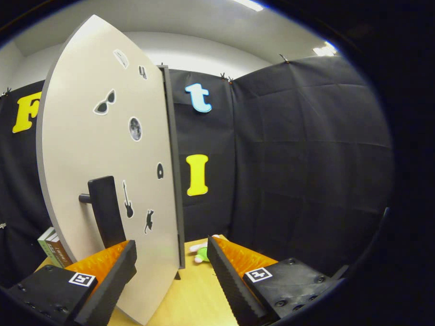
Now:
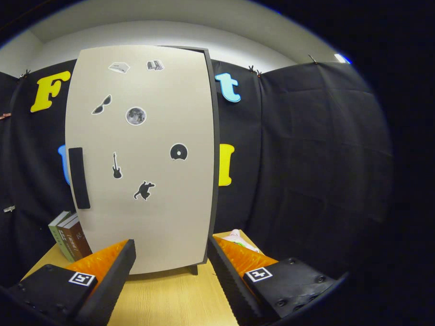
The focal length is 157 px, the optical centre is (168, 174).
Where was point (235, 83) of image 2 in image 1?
[205, 93]
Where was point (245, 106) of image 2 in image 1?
[217, 115]
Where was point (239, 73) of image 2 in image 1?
[210, 82]
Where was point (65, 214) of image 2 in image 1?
[52, 230]
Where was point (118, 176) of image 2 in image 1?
moved
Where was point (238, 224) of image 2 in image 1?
[219, 230]
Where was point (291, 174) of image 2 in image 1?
[267, 177]
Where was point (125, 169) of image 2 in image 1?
moved
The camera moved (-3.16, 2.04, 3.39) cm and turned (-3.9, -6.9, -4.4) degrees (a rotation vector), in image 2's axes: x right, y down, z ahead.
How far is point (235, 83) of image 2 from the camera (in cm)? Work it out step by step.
In image 1: (205, 93)
Lens distortion: too large to triangulate
Depth ~ 85.1 cm
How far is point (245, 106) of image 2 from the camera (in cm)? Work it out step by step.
In image 1: (217, 115)
Lens distortion: too large to triangulate
Depth ~ 90.7 cm
